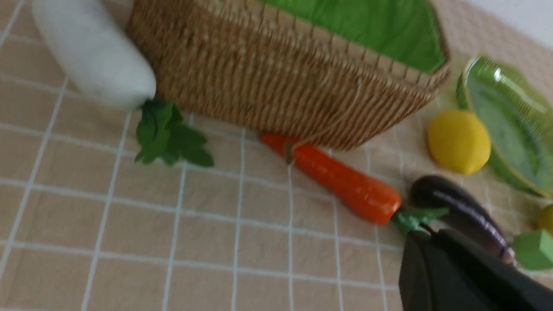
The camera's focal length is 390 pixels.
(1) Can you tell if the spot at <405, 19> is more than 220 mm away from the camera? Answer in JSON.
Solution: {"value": true}
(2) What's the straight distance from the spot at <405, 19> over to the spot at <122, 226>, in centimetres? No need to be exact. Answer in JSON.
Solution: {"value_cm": 33}
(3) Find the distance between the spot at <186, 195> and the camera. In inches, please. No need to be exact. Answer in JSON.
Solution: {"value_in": 13}
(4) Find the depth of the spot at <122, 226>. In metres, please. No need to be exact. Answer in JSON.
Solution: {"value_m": 0.28}
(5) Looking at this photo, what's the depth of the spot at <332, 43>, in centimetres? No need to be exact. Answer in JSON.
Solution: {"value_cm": 28}
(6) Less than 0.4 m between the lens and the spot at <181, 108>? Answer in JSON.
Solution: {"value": true}
